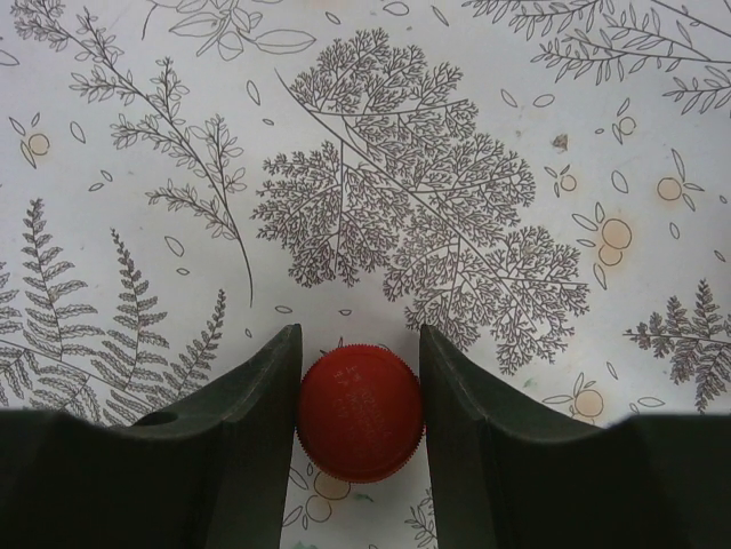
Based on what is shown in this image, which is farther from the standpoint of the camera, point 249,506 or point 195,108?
point 195,108

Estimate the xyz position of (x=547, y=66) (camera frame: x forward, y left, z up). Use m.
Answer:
(0.153, -0.063, 0.073)

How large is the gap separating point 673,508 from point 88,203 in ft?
0.575

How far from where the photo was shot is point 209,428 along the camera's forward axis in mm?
66

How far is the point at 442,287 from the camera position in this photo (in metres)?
0.155

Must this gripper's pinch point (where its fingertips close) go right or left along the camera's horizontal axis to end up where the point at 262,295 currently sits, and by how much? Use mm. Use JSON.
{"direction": "left", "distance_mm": 34}

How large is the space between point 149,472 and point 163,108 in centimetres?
14.0

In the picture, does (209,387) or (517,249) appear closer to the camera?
(209,387)

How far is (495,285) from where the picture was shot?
0.509ft

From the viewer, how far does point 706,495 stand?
3.0cm

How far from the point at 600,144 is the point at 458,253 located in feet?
0.203

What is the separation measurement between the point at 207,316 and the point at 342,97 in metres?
0.088

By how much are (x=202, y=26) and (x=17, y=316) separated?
4.70 inches

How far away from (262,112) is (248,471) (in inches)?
4.64

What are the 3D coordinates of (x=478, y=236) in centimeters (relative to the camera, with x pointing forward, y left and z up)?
(15.5, -3.9, 1.5)

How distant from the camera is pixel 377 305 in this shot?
15.5 centimetres

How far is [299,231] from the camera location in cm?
15.5

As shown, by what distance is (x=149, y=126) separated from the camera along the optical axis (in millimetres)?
154

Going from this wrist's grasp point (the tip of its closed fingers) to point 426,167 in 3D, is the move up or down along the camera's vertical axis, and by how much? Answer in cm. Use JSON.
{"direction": "up", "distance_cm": 5.8}

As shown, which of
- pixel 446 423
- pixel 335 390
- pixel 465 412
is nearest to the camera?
pixel 465 412

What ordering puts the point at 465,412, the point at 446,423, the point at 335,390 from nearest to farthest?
the point at 465,412 < the point at 446,423 < the point at 335,390

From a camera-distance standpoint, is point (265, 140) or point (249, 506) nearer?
point (249, 506)

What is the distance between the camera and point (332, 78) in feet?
0.503

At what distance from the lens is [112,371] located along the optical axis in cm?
15.5

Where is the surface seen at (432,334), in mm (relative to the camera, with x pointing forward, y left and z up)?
(134, -20, -16)

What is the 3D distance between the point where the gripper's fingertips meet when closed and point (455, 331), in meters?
0.033

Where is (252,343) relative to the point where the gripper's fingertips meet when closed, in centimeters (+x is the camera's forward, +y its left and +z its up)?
(0.6, 3.8, -0.3)
